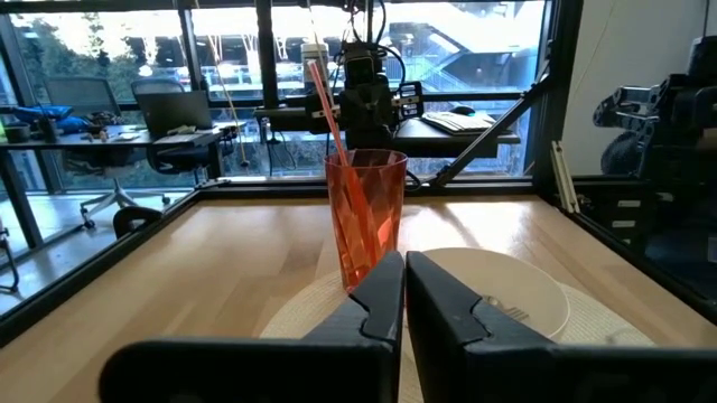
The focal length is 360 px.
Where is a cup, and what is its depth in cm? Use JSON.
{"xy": [374, 185], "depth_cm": 36.9}
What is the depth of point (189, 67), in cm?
305.5
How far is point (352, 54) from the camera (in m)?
0.569
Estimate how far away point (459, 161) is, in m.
0.729
